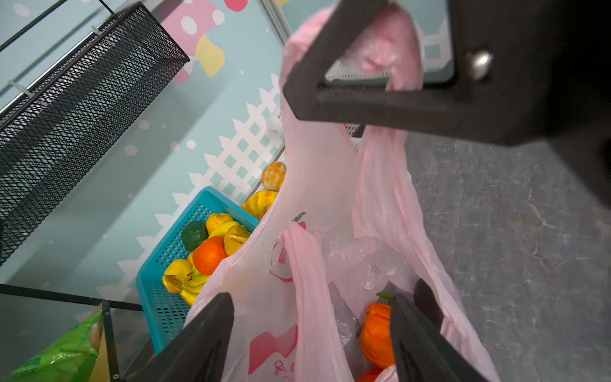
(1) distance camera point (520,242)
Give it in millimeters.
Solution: I'd say 299 mm.
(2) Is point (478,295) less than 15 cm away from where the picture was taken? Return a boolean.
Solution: false
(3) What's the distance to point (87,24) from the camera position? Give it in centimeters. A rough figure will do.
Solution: Looks like 38 cm.
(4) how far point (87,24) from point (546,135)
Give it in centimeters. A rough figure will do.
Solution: 62 cm
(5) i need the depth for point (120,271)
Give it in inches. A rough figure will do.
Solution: About 20 in.
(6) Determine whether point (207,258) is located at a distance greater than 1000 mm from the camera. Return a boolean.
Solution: false
